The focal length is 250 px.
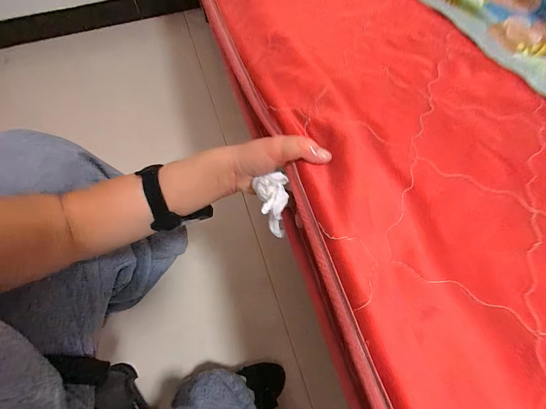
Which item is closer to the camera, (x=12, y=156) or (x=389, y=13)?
(x=12, y=156)

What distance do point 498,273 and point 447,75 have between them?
23.6 centimetres

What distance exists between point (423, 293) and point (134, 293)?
625mm

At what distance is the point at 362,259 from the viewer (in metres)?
0.19

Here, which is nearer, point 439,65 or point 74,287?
point 439,65

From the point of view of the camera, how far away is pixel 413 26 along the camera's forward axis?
12.95 inches

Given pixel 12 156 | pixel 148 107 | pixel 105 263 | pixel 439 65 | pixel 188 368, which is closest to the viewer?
pixel 12 156

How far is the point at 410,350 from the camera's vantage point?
0.544ft

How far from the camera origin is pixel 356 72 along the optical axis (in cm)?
28.5

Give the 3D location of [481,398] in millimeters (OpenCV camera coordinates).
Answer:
(129, 120, 152)

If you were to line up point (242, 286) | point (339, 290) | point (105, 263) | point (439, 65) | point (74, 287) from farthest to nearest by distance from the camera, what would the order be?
point (242, 286), point (105, 263), point (74, 287), point (439, 65), point (339, 290)

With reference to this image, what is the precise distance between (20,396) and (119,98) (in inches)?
62.88

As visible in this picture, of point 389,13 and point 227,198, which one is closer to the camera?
point 389,13

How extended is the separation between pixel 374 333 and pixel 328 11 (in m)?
0.41

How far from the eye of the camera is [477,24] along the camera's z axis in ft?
1.06

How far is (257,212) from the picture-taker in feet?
2.26

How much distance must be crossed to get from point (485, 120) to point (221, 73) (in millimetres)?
1288

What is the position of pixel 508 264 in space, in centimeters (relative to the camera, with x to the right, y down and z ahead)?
(18.1, 4.6, 18.9)

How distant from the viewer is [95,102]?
1.42m

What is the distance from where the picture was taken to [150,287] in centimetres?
63.8

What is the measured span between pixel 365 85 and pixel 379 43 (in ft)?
0.30

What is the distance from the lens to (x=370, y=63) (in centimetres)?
29.8

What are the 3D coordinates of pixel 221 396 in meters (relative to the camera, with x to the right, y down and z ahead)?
(-0.092, 0.347, 0.443)
